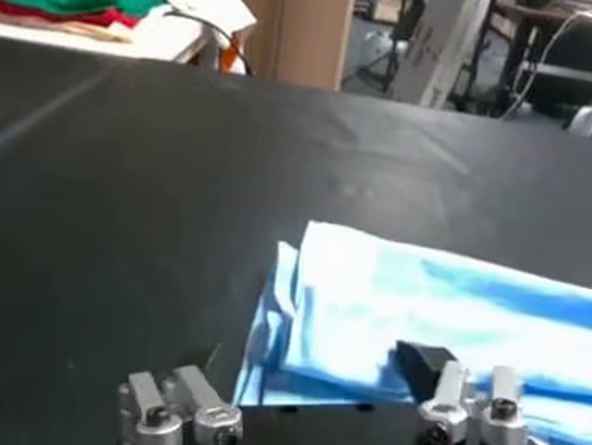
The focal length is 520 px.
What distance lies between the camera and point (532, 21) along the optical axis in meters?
2.027

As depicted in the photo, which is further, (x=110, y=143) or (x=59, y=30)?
(x=59, y=30)

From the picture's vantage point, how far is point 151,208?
1.089 feet

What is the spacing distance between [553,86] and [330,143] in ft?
12.420

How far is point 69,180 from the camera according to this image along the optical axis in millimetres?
349

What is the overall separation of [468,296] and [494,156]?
0.844 feet

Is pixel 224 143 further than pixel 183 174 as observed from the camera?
Yes

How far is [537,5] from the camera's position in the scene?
7.100ft

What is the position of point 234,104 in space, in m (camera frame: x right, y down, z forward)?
(-0.061, -0.115, 0.512)

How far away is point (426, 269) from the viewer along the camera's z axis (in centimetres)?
28.3

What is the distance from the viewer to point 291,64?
70.25 inches

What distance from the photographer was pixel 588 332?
263 millimetres

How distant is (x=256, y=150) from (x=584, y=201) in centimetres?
27.9

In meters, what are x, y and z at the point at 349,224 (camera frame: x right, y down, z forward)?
(0.036, 0.002, 0.349)

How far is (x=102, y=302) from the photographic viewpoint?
25.4 centimetres

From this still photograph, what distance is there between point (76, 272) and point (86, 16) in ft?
1.587

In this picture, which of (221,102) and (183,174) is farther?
(221,102)
